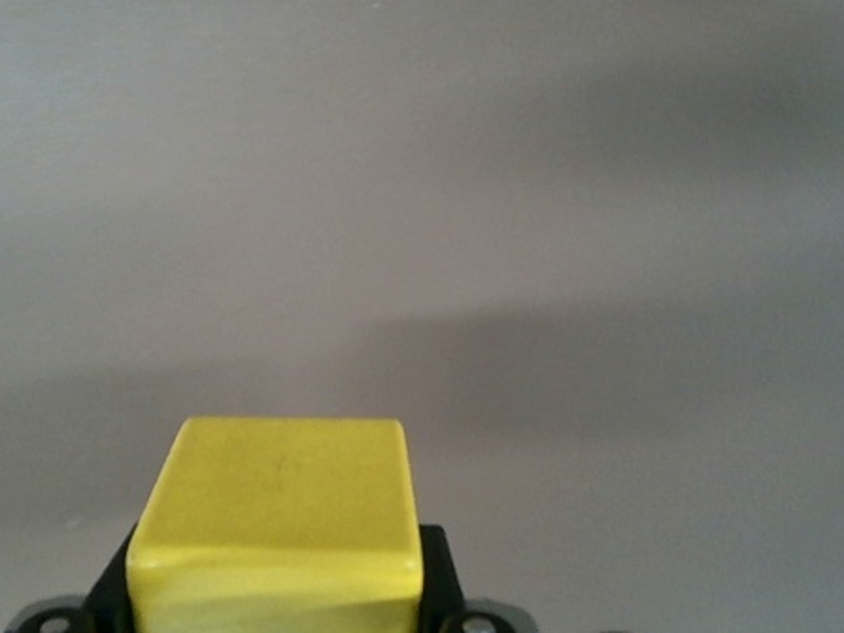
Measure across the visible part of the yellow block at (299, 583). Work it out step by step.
Actual size ≈ 4.9 cm
Endpoints: (129, 583), (422, 583)
Apparent size = 422 - 129 = 293 px
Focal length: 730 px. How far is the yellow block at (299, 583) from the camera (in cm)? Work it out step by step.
Depth = focal length · actual size / apparent size = 730 · 4.9 / 293 = 12.2 cm
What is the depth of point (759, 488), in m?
0.286
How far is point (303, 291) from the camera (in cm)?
26.5
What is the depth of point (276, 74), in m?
0.242
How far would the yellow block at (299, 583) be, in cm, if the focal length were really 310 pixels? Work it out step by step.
Depth = focal length · actual size / apparent size = 310 · 4.9 / 293 = 5.2 cm
